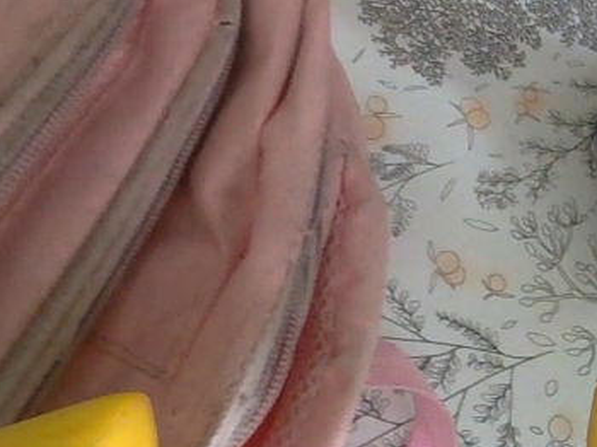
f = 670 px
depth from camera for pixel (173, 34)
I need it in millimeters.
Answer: 169 mm.
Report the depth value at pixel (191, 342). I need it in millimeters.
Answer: 143 mm.
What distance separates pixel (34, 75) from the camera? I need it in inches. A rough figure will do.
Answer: 6 in.
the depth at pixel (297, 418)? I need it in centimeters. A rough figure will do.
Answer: 15 cm.
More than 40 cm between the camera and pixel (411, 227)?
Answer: No.
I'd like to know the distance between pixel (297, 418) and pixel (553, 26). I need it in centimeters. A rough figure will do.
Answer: 23 cm.
